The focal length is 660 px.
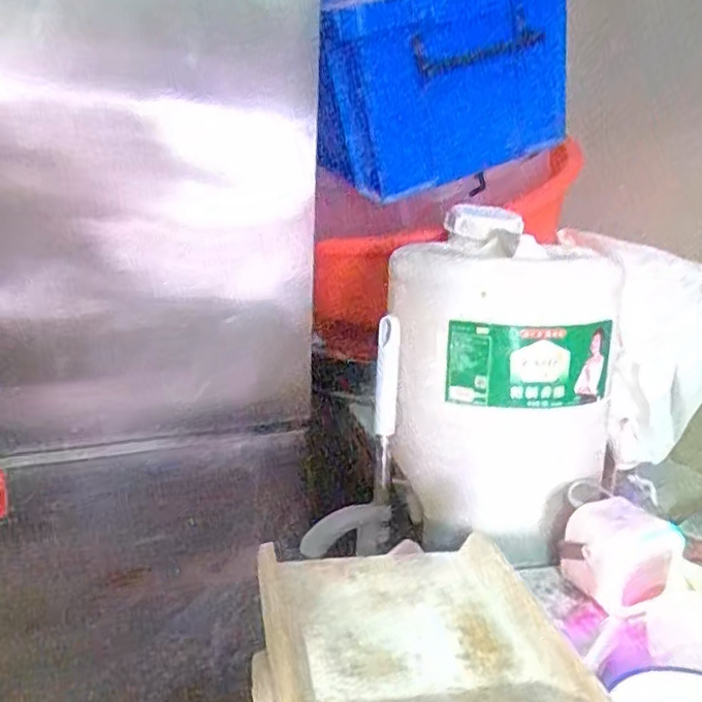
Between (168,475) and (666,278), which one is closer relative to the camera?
(168,475)

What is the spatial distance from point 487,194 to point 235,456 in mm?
545

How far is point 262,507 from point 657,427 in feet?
1.791

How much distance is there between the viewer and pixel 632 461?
83.8cm

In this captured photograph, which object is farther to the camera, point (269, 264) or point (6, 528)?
point (269, 264)

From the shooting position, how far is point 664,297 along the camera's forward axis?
98.5 cm

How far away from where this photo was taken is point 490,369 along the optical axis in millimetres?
689

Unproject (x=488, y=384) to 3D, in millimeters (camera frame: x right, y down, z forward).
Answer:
(144, 35, 693)

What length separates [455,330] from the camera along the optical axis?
69.0cm

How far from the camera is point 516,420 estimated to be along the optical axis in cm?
70.5

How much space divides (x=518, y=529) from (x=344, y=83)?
569 millimetres

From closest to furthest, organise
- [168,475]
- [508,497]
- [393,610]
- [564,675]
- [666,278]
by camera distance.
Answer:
[564,675] → [393,610] → [508,497] → [168,475] → [666,278]

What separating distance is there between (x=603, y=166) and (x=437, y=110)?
0.338 metres

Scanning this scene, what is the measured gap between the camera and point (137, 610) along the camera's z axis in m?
0.865

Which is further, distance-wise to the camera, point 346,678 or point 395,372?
point 395,372

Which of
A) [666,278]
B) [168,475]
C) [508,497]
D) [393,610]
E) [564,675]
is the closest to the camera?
[564,675]

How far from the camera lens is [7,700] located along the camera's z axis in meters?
0.810

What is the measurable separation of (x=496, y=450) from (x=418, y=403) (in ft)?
0.320

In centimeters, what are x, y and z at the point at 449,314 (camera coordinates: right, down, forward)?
(10.3, -3.8, 69.2)

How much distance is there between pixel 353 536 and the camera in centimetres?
75.3

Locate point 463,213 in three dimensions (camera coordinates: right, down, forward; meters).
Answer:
(0.140, -0.172, 0.826)

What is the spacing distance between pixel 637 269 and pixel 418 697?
0.773 m

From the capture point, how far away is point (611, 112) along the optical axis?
1.034 meters
